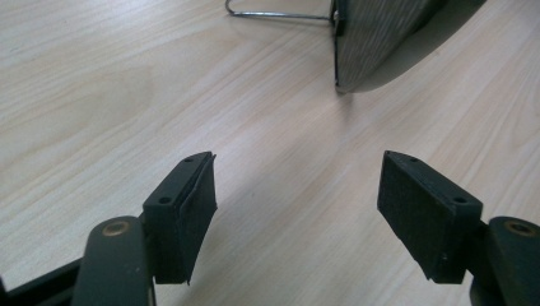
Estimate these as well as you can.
| 3D distance between the point at (x=354, y=186) and the point at (x=88, y=15) | 18 centimeters |
| the point at (x=446, y=226) to the point at (x=257, y=152) dist | 10 centimeters |
| range to the point at (x=354, y=186) | 15 centimeters |
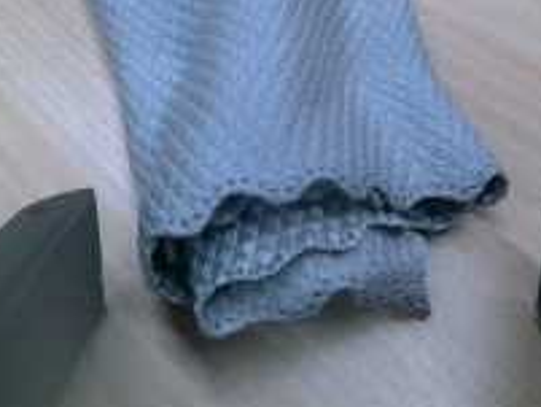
| 3D distance between the point at (x=47, y=17) and the point at (x=6, y=176) | 4 centimeters |
| the point at (x=232, y=322) to the point at (x=415, y=276) dist | 3 centimeters |
| range to the point at (x=248, y=203) | 9 centimeters |
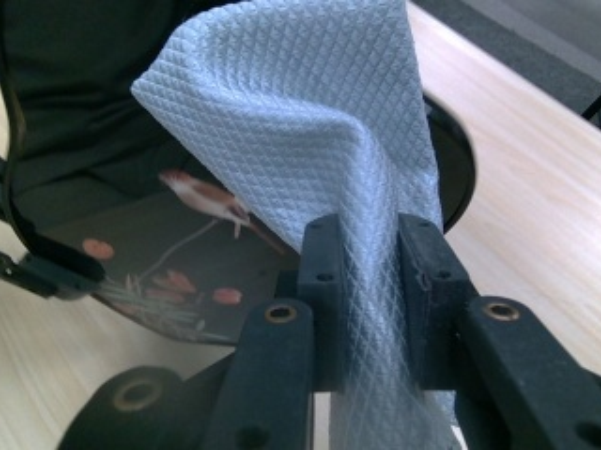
| 3D distance between the point at (x=387, y=280) and the point at (x=27, y=338) | 31 centimeters |
| the point at (x=94, y=368) to the point at (x=506, y=327) dist | 30 centimeters |
| range to the point at (x=322, y=359) | 8 centimeters |
